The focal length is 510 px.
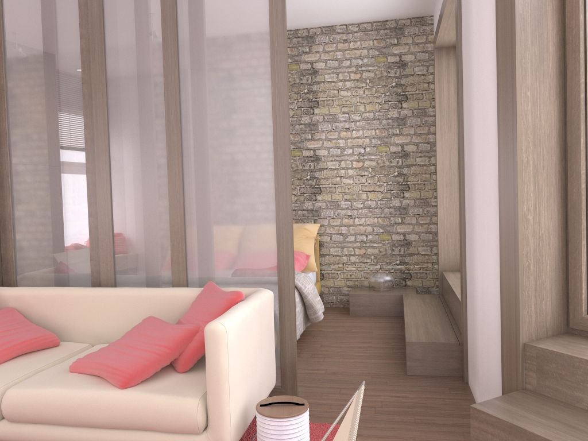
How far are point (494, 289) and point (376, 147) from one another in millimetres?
3221

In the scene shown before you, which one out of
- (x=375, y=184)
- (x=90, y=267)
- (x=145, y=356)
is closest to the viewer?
(x=145, y=356)

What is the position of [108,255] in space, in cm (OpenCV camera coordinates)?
(-124, 24, 341)

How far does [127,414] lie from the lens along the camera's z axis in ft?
7.21

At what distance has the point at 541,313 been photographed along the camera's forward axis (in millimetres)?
2706

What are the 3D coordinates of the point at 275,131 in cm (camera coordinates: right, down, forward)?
(-11, -54, 309)

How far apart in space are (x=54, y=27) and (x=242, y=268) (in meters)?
2.10

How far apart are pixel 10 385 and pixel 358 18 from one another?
483 cm

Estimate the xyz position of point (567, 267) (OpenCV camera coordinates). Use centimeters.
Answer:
(150, 26, 280)

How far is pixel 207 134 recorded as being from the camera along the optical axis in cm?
319

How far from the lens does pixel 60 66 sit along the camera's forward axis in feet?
11.4

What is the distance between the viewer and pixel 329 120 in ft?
19.2

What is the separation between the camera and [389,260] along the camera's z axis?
5799 millimetres

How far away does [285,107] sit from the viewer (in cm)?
307

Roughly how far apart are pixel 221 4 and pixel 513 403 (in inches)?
109

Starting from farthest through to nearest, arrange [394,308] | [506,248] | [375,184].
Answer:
[375,184] → [394,308] → [506,248]

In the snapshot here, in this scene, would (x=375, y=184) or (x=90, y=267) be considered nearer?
(x=90, y=267)

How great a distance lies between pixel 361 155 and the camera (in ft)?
19.1

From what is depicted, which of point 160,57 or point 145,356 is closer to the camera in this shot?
point 145,356

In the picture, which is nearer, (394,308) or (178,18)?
(178,18)

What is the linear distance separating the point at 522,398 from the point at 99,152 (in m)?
2.90

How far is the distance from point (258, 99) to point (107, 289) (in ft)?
4.88

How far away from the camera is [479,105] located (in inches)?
111
